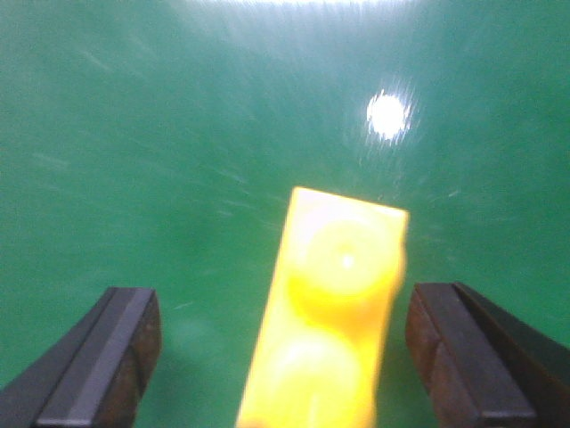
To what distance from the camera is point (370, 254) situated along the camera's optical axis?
0.111 metres

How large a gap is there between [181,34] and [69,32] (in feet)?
0.142

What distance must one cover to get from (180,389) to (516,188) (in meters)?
0.138

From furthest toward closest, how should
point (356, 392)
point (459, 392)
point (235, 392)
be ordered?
point (235, 392)
point (356, 392)
point (459, 392)

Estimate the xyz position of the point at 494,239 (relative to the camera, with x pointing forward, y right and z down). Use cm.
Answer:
(15.6, 7.4, 1.3)

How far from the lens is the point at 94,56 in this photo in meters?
0.170

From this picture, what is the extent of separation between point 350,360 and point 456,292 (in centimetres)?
3.2

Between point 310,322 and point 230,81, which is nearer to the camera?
point 310,322

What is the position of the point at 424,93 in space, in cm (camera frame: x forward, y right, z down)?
(16.3, 5.2, -4.0)

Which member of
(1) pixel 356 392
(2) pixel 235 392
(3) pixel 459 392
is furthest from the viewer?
(2) pixel 235 392

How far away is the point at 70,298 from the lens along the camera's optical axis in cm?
15.9

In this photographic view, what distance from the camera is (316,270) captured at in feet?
0.361

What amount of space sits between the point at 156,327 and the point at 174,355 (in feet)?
0.163

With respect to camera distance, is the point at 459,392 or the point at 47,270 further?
the point at 47,270

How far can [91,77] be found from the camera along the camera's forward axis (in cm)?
16.9

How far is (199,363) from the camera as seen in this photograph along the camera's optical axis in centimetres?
15.6

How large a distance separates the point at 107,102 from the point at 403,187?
0.115 meters

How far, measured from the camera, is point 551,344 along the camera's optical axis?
0.085 metres

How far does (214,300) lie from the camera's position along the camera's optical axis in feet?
0.518

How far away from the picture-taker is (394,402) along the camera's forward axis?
0.497ft

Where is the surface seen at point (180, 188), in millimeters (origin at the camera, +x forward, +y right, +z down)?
(163, -38, -5)

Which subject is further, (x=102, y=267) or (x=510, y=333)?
(x=102, y=267)

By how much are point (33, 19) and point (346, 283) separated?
0.159 m
